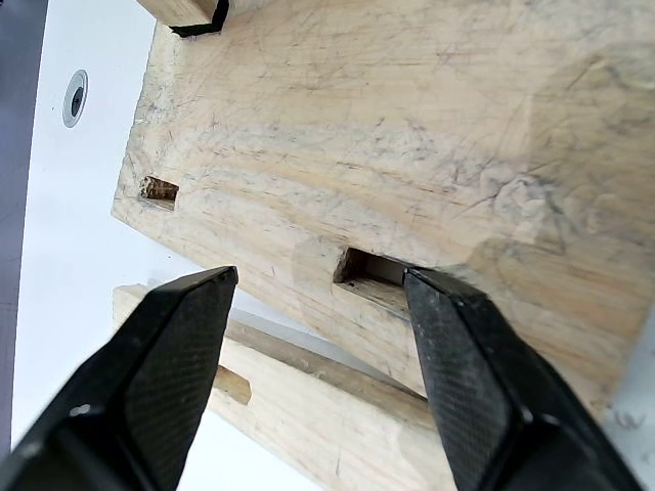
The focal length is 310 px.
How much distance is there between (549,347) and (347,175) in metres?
0.07

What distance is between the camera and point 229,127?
142 millimetres

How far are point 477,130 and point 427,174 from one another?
1.9cm

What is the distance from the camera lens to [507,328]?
0.06 metres

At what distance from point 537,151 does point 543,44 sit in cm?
3.0

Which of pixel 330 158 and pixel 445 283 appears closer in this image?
pixel 445 283

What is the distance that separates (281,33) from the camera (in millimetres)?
136

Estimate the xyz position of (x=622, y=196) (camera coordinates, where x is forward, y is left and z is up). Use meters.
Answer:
(0.074, -0.071, 0.016)

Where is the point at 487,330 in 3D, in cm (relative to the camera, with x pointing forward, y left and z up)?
(6.0, -3.1, -1.4)

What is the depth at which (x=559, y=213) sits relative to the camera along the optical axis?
0.264 ft

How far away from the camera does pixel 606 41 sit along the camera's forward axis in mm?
78

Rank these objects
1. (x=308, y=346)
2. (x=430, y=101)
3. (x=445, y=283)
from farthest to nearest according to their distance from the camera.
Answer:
(x=308, y=346) > (x=430, y=101) > (x=445, y=283)

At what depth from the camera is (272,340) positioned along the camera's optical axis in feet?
0.46

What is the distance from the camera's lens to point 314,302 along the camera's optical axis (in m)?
0.11

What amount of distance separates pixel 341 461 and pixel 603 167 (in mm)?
119

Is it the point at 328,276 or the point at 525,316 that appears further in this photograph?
the point at 328,276

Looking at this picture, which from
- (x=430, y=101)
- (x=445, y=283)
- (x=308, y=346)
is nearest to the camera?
(x=445, y=283)

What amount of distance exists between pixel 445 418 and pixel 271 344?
86 mm

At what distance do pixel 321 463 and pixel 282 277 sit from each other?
0.07 meters

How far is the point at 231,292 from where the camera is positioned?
94 millimetres

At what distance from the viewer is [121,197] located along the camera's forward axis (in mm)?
195

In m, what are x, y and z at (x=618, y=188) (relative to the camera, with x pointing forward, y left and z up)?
(0.074, -0.070, 0.018)
